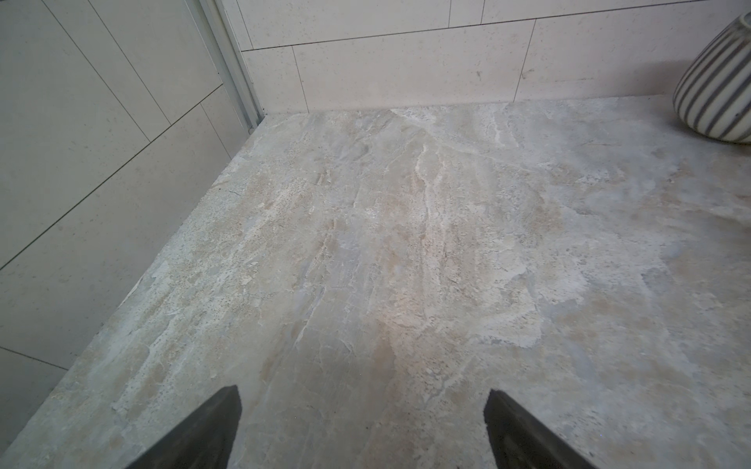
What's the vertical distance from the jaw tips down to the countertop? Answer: Around 6.4cm.
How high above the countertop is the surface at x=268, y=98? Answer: Around 1.5cm.
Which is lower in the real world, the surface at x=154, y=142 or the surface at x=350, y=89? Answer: The surface at x=350, y=89.
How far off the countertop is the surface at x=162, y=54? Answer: Around 10.5cm.
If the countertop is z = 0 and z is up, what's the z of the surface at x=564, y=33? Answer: Around 5.6cm.
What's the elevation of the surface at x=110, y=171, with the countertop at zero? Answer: Around 5.2cm.
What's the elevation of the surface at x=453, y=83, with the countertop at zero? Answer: Around 1.7cm.
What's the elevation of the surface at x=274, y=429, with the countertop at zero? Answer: Around 0.0cm.
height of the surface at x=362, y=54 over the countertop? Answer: Around 5.8cm.
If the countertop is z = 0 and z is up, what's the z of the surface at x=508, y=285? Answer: Around 0.0cm.
